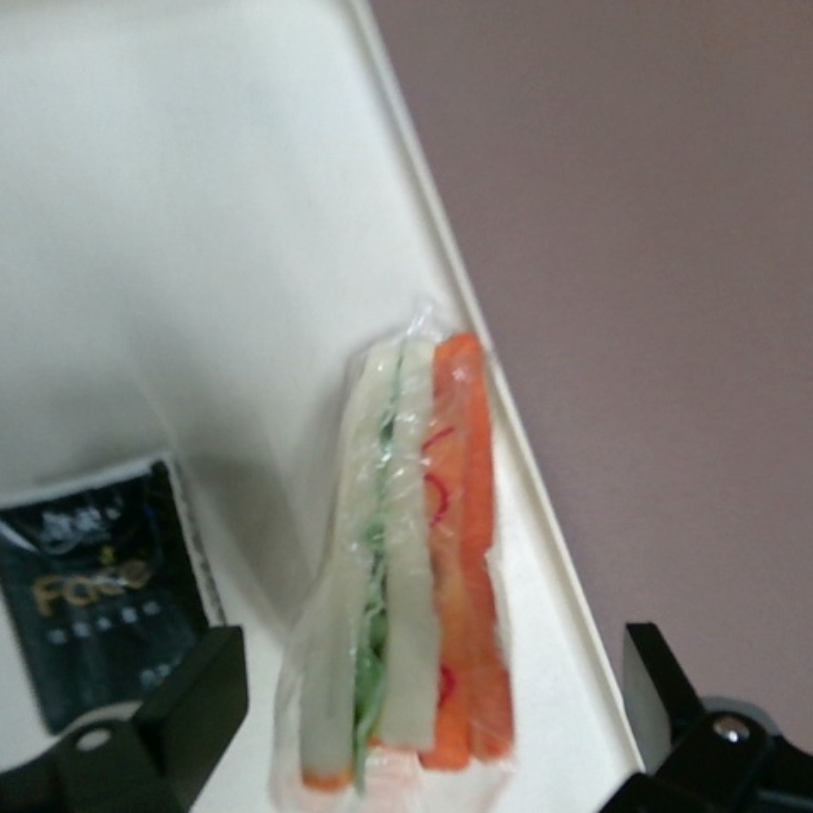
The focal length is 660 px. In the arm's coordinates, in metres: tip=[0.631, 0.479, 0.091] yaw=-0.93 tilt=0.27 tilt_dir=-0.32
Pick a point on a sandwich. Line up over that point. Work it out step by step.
Sandwich: pixel (427, 663)
Where the gripper would land: (424, 599)
Gap right in the picture ≈ 0.000 m
Gap up in the picture ≈ -0.016 m
Picture right, in the arm's axes = (cos(yaw), sin(yaw)) = (cos(-0.93), sin(-0.93)) = (0.598, -0.802)
Picture up, in the arm's axes = (-sin(yaw), cos(yaw)) = (0.802, 0.598)
Move = gap right × picture right + gap up × picture up = 0.000 × (0.598, -0.802) + (-0.016) × (0.802, 0.598) = (-0.013, -0.010) m
Target = tip + move = (0.631, 0.479) + (-0.013, -0.010) = (0.618, 0.469) m
Distance to move = √((-0.013)² + (-0.010)²) = 0.016 m
Already lined up (within 0.02 m)? 0.016 < 0.02, so yes
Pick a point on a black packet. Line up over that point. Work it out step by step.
Black packet: pixel (95, 586)
Where the gripper would land: (424, 599)
Gap right in the picture ≈ -0.097 m
Gap up in the picture ≈ 0.002 m
Picture right, in the arm's axes = (cos(yaw), sin(yaw)) = (cos(-0.93), sin(-0.93)) = (0.598, -0.802)
Picture up, in the arm's axes = (-sin(yaw), cos(yaw)) = (0.802, 0.598)
Move = gap right × picture right + gap up × picture up = -0.097 × (0.598, -0.802) + 0.002 × (0.802, 0.598) = (-0.056, 0.079) m
Target = tip + move = (0.631, 0.479) + (-0.056, 0.079) = (0.575, 0.558) m
Distance to move = √((-0.056)² + 0.079²) = 0.097 m
Already lined up (within 0.02 m)? 0.097 ≥ 0.02, so no
